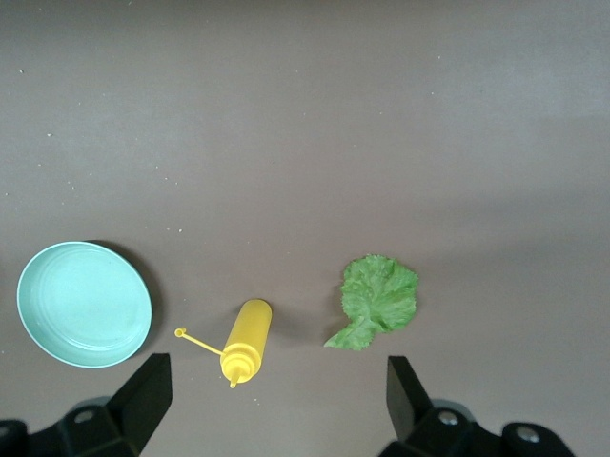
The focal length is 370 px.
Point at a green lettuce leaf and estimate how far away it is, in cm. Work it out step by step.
Pixel: (377, 289)
Endpoints: (364, 347), (388, 258)
Span in pixels = √((388 - 364)² + (347 - 258)²) = 92 px
True span ≈ 14.2 cm
Depth = focal length · true span / span in pixels = 370 · 14.2 / 92 = 57.1 cm
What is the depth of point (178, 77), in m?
0.49
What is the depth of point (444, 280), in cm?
54.2
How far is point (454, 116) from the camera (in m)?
0.50
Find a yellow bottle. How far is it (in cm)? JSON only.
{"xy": [244, 347], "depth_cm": 42.3}
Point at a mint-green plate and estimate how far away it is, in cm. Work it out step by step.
Pixel: (83, 300)
Endpoints: (17, 304), (151, 304)
Span in pixels = 151 - 17 = 134 px
True span ≈ 19.9 cm
Depth = focal length · true span / span in pixels = 370 · 19.9 / 134 = 54.9 cm
